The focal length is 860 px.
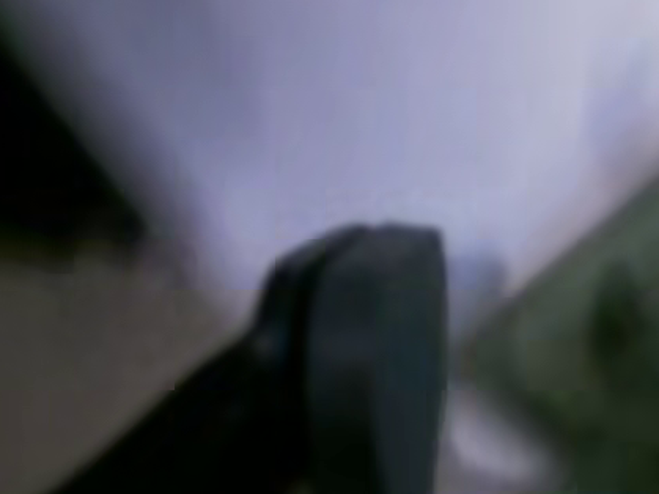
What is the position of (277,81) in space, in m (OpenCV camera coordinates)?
(-0.012, -0.046, 0.266)

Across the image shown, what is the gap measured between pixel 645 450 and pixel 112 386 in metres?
1.115

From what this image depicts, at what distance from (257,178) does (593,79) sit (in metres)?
0.103

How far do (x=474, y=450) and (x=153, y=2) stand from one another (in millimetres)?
160

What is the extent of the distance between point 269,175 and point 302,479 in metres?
0.187

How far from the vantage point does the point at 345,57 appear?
0.255 meters

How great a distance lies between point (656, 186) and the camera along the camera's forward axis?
210mm

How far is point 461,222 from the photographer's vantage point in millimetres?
239

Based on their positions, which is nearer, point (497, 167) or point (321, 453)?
point (321, 453)

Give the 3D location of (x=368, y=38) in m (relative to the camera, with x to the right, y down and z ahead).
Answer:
(0.013, -0.057, 0.251)

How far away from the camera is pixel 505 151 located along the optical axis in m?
0.233

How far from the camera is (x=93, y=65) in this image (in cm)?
29.8

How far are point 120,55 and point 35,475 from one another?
1147mm

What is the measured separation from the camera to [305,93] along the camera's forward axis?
26.2 cm

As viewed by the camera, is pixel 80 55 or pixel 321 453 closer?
pixel 321 453

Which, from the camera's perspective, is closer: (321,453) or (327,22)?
(321,453)

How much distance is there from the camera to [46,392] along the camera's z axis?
130.7 centimetres

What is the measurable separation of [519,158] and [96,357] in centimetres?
110.7

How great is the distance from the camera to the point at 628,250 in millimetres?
213

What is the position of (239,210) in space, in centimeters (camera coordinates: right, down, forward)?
(-2.4, -1.0, 27.4)

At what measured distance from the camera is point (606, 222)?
0.217 metres
